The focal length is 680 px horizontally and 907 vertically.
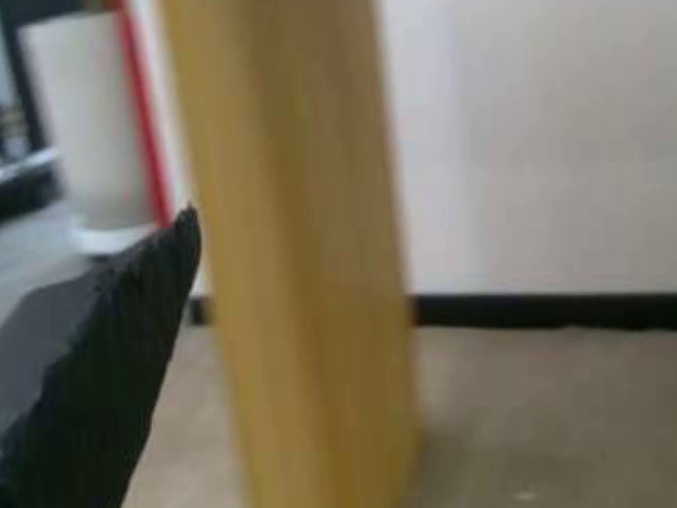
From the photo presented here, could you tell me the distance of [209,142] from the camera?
1.645 feet

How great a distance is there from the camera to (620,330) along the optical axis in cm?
107.3

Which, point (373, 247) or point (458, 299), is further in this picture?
point (458, 299)

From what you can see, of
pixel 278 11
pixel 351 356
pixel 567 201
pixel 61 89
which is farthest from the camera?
pixel 61 89

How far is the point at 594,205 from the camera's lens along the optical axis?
3.391 feet

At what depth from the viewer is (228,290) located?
527 millimetres

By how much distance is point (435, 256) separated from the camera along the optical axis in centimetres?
117.3

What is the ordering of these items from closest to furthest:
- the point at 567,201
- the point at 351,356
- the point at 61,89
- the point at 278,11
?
the point at 278,11 < the point at 351,356 < the point at 567,201 < the point at 61,89

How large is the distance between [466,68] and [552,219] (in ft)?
0.759

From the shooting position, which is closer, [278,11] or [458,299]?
[278,11]

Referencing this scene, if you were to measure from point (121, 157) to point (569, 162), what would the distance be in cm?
108.0

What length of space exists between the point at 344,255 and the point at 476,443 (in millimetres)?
338

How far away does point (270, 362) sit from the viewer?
579 millimetres

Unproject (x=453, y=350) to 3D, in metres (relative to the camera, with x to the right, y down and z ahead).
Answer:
(0.198, 0.122, 1.135)

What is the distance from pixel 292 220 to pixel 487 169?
571 millimetres

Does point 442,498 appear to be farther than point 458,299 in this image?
No

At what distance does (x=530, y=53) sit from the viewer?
1.016m

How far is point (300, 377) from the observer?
24.50 inches

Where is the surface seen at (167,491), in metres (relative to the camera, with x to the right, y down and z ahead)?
(-0.237, 0.250, 0.987)

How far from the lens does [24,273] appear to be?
191.9 centimetres

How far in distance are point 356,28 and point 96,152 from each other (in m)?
1.094

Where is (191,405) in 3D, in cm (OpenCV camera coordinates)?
(-24.3, 19.0, 117.0)

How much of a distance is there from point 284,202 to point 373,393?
0.854 feet
